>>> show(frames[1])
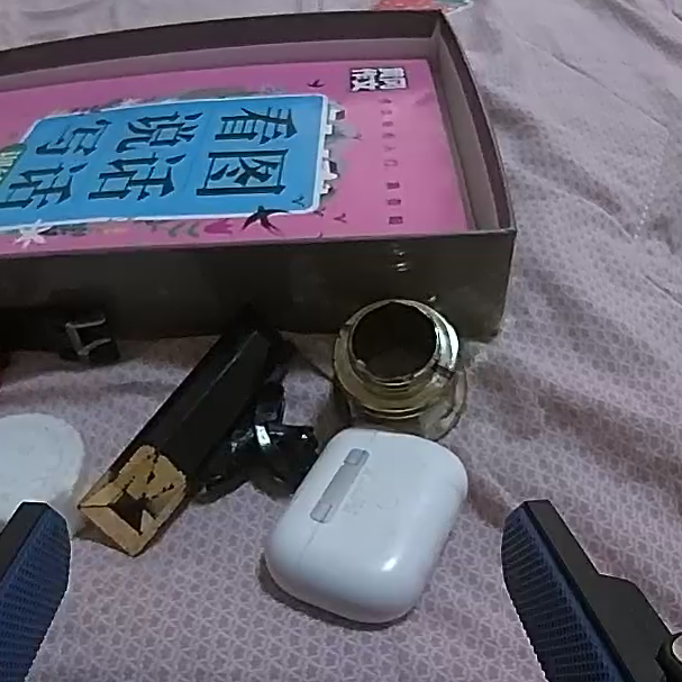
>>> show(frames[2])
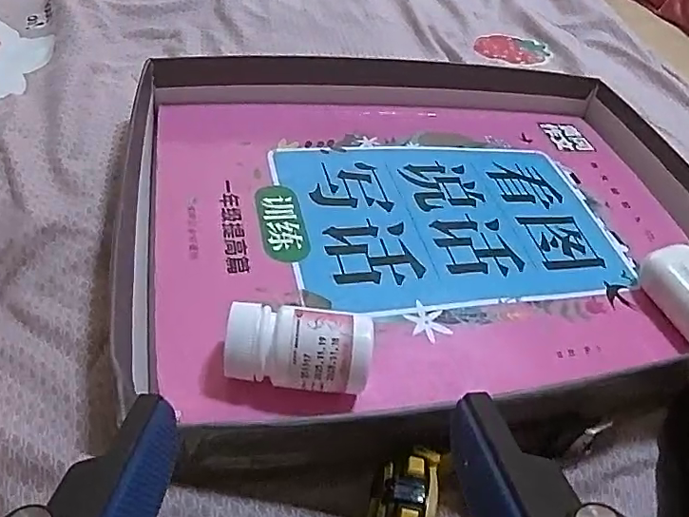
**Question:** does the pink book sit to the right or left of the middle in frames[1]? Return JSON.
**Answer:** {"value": "left"}

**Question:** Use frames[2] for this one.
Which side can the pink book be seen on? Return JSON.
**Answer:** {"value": "left"}

